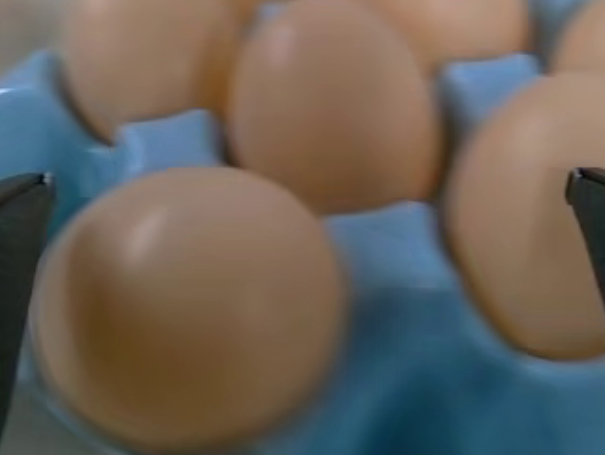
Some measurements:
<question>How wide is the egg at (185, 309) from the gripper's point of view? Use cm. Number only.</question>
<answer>3.9</answer>
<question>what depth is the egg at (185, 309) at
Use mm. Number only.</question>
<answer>90</answer>
